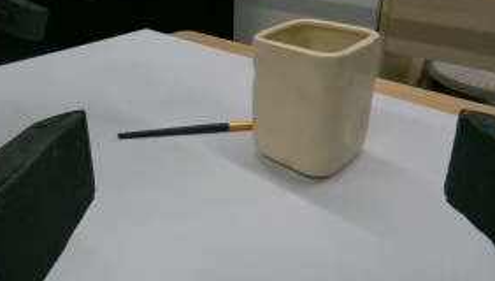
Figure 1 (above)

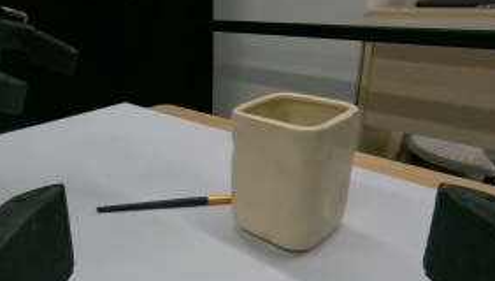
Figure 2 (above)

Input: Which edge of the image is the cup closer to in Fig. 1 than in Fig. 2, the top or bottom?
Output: top
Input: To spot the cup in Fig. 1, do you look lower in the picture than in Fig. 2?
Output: no
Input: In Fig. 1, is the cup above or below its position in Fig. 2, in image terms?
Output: above
